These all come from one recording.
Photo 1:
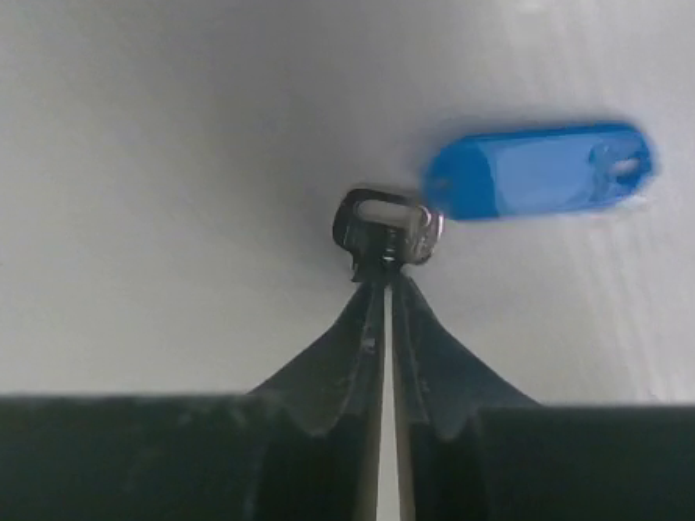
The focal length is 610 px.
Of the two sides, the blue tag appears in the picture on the right.
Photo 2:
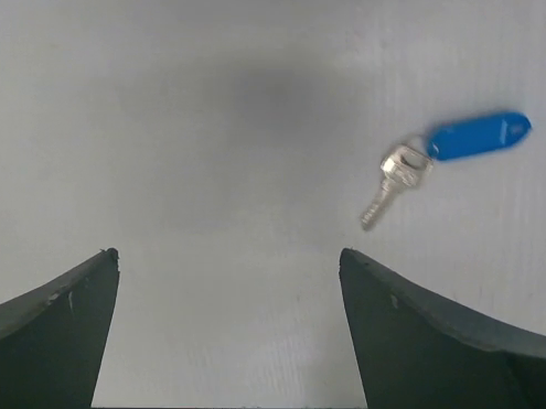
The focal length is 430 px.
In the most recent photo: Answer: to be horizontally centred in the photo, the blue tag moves left.
